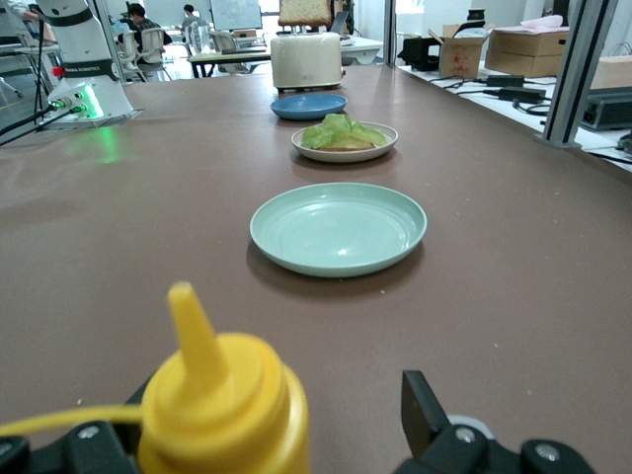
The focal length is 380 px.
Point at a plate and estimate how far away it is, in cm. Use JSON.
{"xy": [330, 229], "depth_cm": 45.3}
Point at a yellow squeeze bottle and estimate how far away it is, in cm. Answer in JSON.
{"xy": [224, 407], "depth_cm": 11.3}
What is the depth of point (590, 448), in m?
0.23
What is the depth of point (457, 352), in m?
0.29
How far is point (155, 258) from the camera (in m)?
0.43
